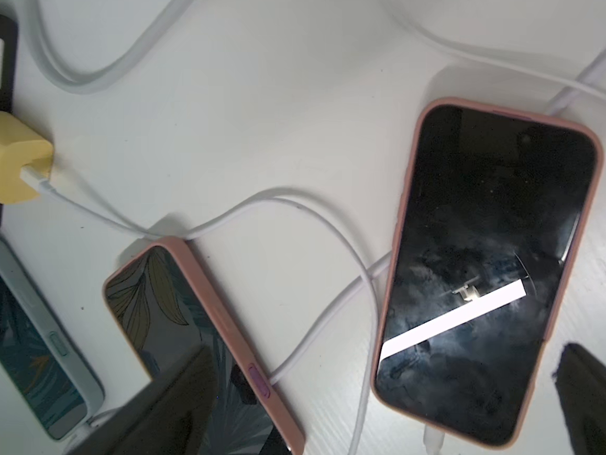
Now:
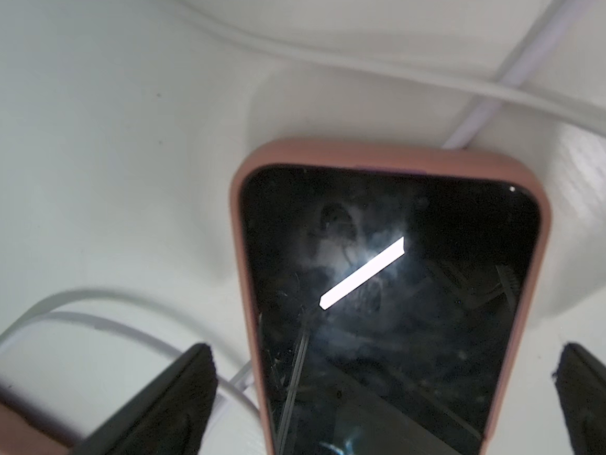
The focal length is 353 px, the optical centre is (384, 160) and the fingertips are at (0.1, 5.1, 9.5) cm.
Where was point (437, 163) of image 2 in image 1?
[539, 117]
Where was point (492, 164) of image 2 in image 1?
[571, 122]
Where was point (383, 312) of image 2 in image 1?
[489, 212]
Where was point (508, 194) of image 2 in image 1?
[579, 140]
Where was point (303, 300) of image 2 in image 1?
[440, 197]
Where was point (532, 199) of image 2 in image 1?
[593, 146]
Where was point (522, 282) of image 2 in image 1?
[583, 202]
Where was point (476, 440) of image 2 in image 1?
[537, 339]
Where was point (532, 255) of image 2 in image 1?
[591, 182]
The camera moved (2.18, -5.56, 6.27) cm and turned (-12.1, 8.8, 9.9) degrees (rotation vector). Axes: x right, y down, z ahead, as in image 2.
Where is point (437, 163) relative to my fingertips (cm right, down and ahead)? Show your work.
Match in image 1: (539, 117)
Lens distortion: small
Corrected for the turn = (539, 117) rotated by (12.1, -8.8, -9.9) degrees = (469, 21)
Parallax in y = 21 - 163 = -142 px
Pixels from centre = 21 - 160 = -139 px
Depth = (focal length * move down - pixels from centre * move ahead) / parallax = (353 * (-5.56) - (-139) * 6.27) / (-142) = (-1962.68 - (-871.53)) / (-142) = -1091.15 / (-142) = 7.7 cm
Right of the camera = (x - centre x) * depth / focal length = (437 - 384) * 7.7 / 353 = 1.2 cm
Down from the camera = (y - centre y) * depth / focal length = (163 - 160) * 7.7 / 353 = 0.1 cm
From the fingertips = (right, down, depth) - fingertips = (1.2, 0.1, 7.7) - (0.1, 5.1, 9.5) = (1.1, -5.0, -1.8) cm
Is that point where the fingertips would close? no
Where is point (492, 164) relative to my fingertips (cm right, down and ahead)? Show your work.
Match in image 1: (571, 122)
Lens distortion: small
Corrected for the turn = (571, 122) rotated by (12.1, -8.8, -9.9) degrees = (499, 22)
Parallax in y = 22 - 164 = -142 px
Pixels from centre = 22 - 160 = -138 px
Depth = (focal length * move down - pixels from centre * move ahead) / parallax = (353 * (-5.56) - (-138) * 6.27) / (-142) = (-1962.68 - (-865.26)) / (-142) = -1097.42 / (-142) = 7.7 cm
Right of the camera = (x - centre x) * depth / focal length = (492 - 384) * 7.7 / 353 = 2.4 cm
Down from the camera = (y - centre y) * depth / focal length = (164 - 160) * 7.7 / 353 = 0.1 cm
From the fingertips = (right, down, depth) - fingertips = (2.4, 0.1, 7.7) - (0.1, 5.1, 9.5) = (2.3, -5.0, -1.8) cm
Is that point where the fingertips would close? no
